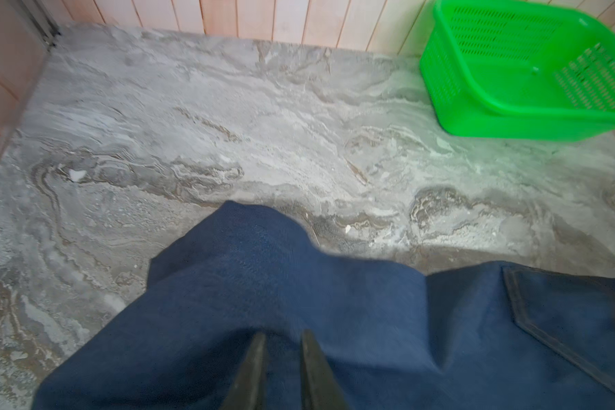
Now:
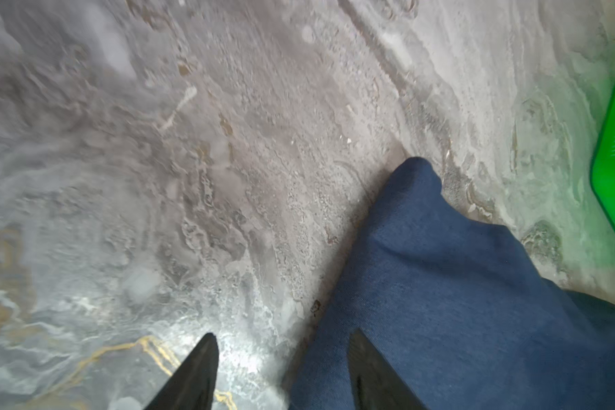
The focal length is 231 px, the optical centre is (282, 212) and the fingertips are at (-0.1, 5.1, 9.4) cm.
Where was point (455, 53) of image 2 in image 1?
[278, 167]
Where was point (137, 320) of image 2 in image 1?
out of view
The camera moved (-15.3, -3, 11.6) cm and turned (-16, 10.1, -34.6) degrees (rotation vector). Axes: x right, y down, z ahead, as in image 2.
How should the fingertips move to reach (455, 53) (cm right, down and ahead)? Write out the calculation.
Match in image 1: (278, 167)
Lens distortion: small
Without the rotation = (278, 167) rotated by (16, -10.1, 34.6) degrees = (286, 91)
Disparity in x = 286 − 455 = -169 px
Pixels from centre = 286 − 282 = 4 px
Depth = (focal length × move right − pixels from centre × move ahead) ÷ disparity = (231 × (-15.3) − 4 × 11.6) ÷ (-169) = (-3534.3 − 46.4) ÷ (-169) = -3580.7 ÷ (-169) = 21.2 cm
Right of the camera ≈ 16.0 cm
Down from the camera ≈ -13.6 cm
Offset = (right, down, depth) − fingertips = (16.0, -13.6, 21.2) − (-0.1, 5.1, 9.4) = (16.1, -18.7, 11.8) cm
Between the fingers? no
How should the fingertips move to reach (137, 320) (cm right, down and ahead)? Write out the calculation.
Match in image 1: out of view, so can't triangulate
Depth ≈ 12.3 cm
Right of the camera ≈ -7.7 cm
Down from the camera ≈ 5.4 cm
Offset = (right, down, depth) − fingertips = (-7.7, 5.4, 12.3) − (-0.1, 5.1, 9.4) = (-7.6, 0.3, 2.9) cm
Between the fingers? no
